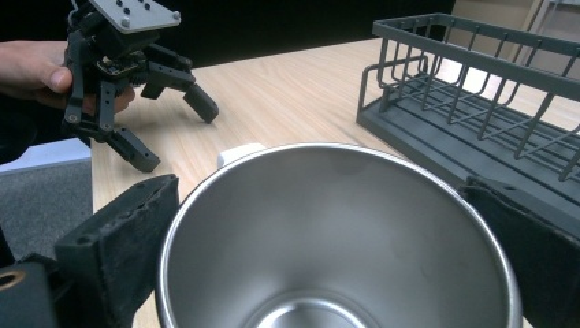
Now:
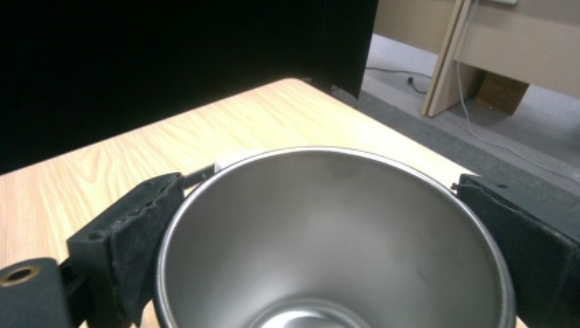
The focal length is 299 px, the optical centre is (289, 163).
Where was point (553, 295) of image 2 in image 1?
on the gripper
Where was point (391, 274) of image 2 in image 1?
moved
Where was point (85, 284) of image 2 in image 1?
on the gripper
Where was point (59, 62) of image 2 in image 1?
[199, 18]
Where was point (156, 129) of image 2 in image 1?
[301, 54]
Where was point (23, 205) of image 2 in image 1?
[224, 82]
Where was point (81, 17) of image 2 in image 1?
out of view
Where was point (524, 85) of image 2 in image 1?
out of view
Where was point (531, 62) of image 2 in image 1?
out of view
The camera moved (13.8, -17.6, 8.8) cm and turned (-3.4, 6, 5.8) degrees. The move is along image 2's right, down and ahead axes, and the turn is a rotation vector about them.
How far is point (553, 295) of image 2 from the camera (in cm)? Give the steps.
In image 1: it moves with the camera, so can't triangulate
Depth ≈ 6.1 cm
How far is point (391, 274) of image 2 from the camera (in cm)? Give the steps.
In image 1: it moved, so can't triangulate
Depth ≈ 9.7 cm
